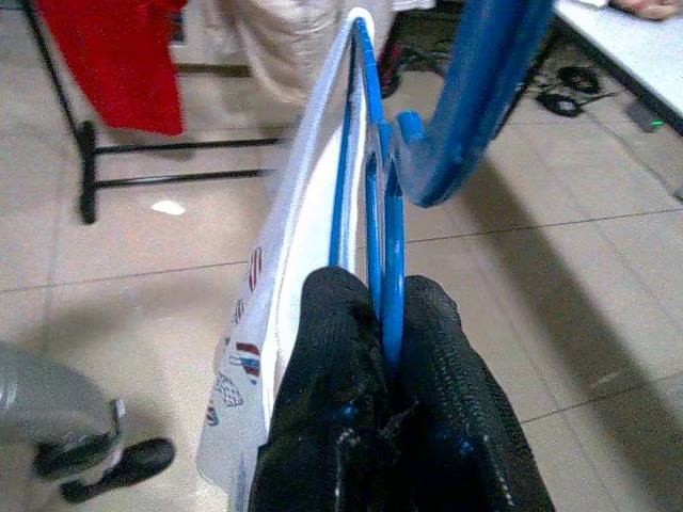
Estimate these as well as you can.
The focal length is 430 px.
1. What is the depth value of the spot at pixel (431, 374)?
Roughly 6.3 cm.
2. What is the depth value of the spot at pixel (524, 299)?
Roughly 106.8 cm.
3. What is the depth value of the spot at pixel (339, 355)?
Roughly 6.5 cm.
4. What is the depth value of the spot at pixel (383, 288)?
Roughly 7.5 cm.
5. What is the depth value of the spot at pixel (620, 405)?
Roughly 94.3 cm.
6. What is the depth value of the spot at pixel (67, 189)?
Roughly 108.3 cm.
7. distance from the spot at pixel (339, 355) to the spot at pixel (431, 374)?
Roughly 1.4 cm.
